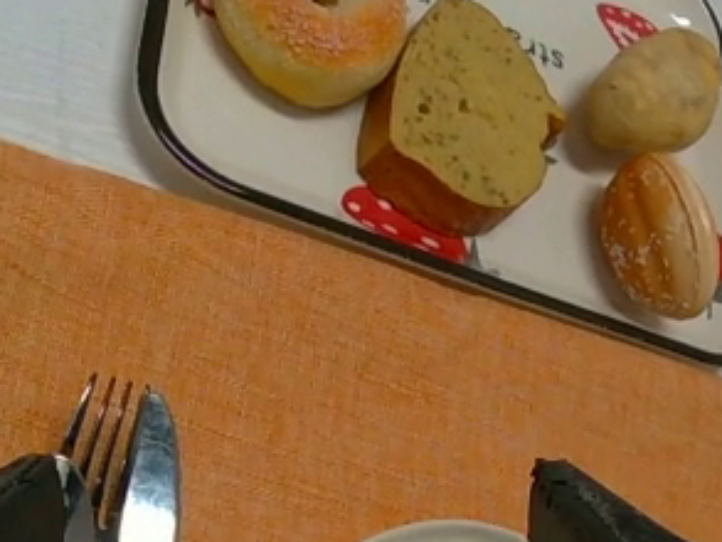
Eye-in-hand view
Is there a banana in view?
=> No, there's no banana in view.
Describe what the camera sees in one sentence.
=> A tray with several bread-like items sits at the top of the view, above an orange cloth with a fork and knife on it and the edge of a pale round dish at the bottom.
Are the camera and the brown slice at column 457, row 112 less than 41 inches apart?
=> yes
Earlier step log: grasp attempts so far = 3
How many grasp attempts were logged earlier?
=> 3 grasp attempts were logged.
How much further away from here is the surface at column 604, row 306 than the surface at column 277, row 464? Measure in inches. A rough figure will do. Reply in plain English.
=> Around 5 inches, I think.
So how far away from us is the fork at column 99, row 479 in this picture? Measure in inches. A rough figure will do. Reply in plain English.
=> It's about 12 inches away.
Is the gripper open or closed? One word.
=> Open
